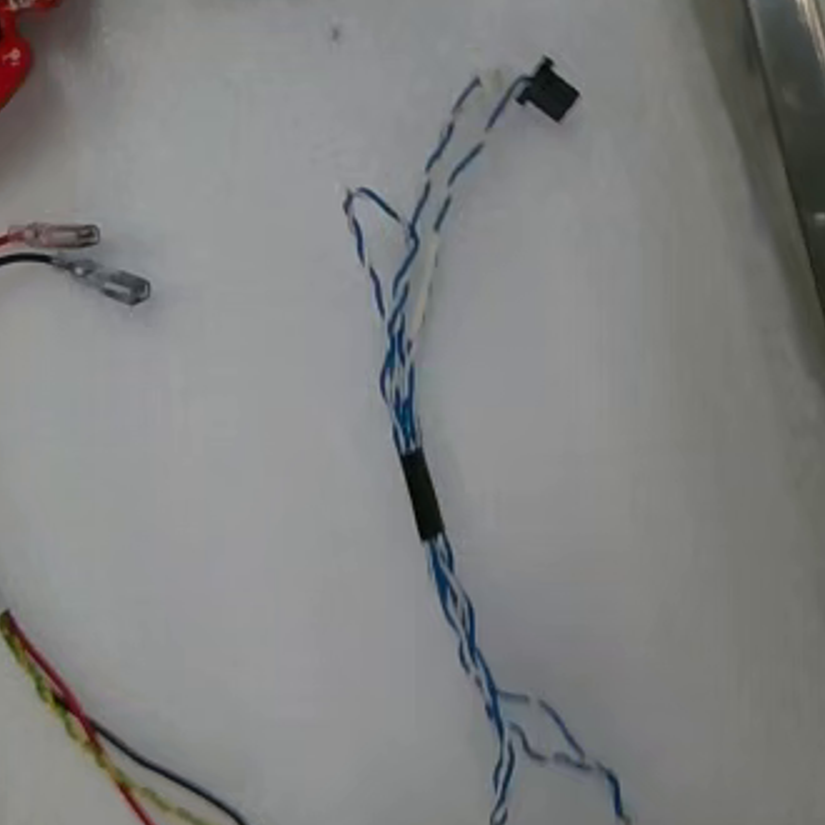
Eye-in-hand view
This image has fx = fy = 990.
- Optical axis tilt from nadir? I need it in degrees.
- About 16 deg.
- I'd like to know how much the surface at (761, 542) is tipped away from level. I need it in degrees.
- About 2 deg.
